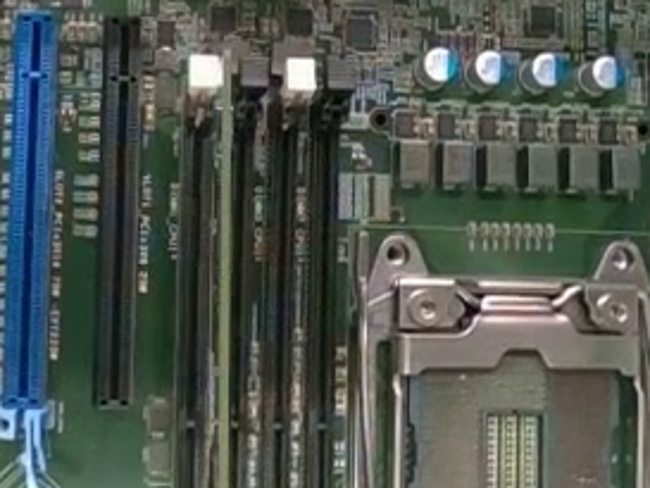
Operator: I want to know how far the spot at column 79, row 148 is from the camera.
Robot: about 21.9 cm
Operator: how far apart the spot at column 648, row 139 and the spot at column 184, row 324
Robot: about 12.6 cm
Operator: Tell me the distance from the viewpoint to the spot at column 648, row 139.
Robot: about 25.0 cm
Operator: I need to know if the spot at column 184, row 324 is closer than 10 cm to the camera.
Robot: no
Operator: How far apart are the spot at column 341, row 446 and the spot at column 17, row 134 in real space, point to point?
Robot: about 10.7 cm
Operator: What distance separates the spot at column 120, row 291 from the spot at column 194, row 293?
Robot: about 1.8 cm
